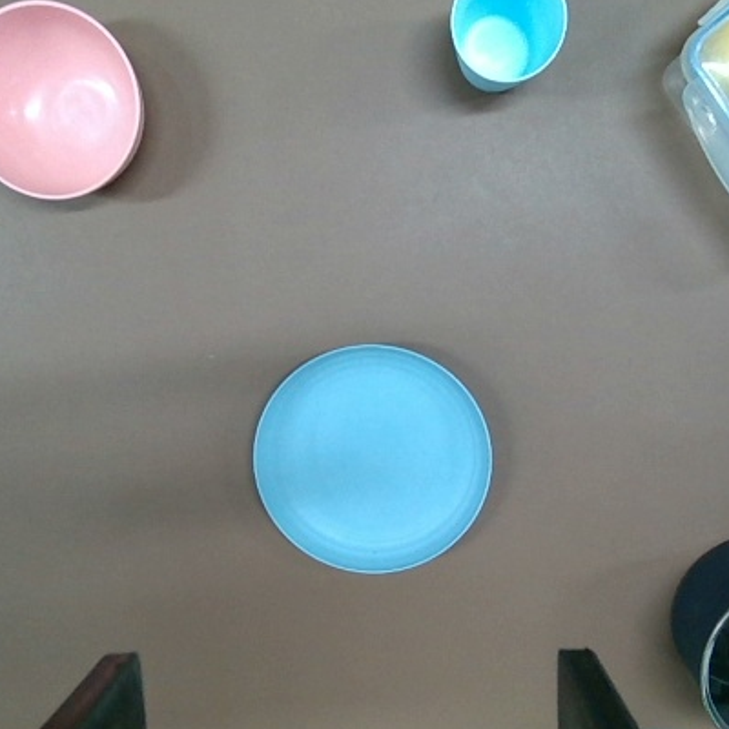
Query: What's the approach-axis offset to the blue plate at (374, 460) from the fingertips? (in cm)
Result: 44.4
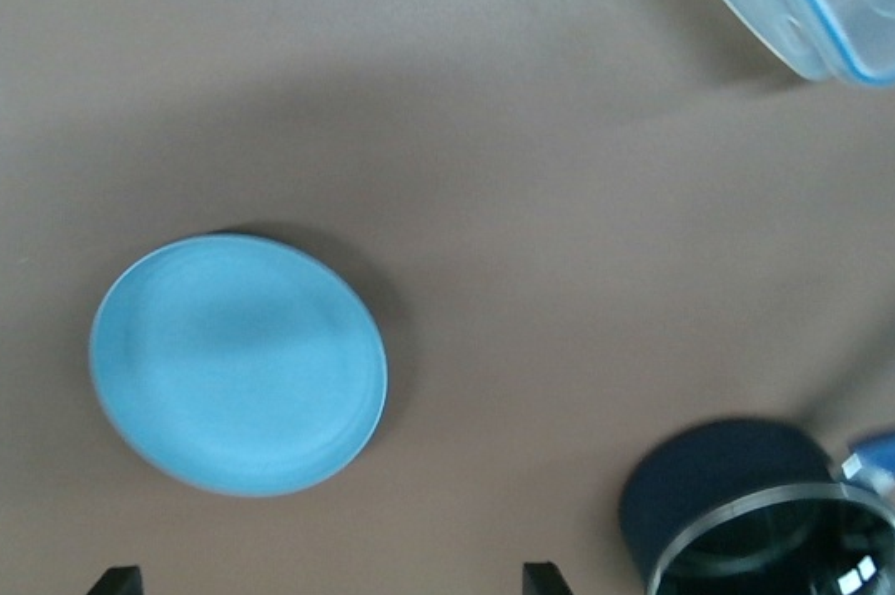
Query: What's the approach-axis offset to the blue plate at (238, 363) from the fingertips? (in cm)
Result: 29.1
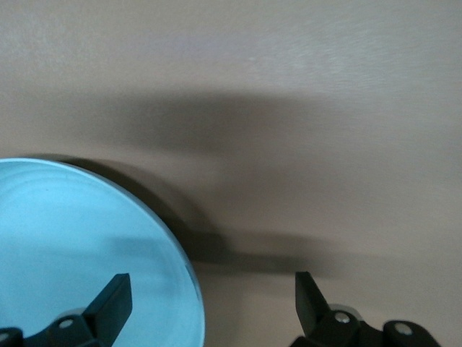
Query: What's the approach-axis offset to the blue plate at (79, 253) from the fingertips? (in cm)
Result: 3.4
